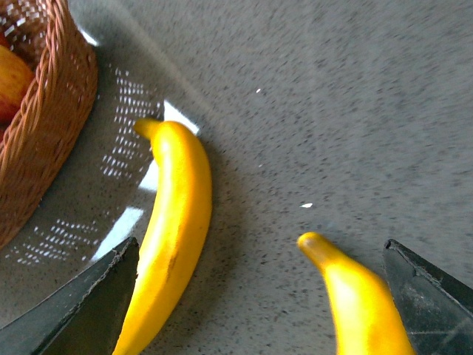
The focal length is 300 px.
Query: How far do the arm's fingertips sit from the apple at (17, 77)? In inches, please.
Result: 10.2 inches away.
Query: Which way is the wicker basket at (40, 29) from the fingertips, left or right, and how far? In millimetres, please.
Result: Around 211 millimetres to the left.
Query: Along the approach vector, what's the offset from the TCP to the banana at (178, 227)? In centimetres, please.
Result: Approx. 7.4 centimetres.
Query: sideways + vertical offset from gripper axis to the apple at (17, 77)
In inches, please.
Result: To line the gripper up with the apple at (17, 77) in its own frame, it should move 7.5 inches to the left and 0.9 inches up.
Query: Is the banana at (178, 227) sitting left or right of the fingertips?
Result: Left, no doubt.
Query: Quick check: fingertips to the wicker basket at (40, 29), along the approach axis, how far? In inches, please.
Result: It's 10.3 inches.
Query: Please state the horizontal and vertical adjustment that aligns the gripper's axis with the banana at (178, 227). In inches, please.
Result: You'd move 1.8 inches to the left and 2.0 inches down.
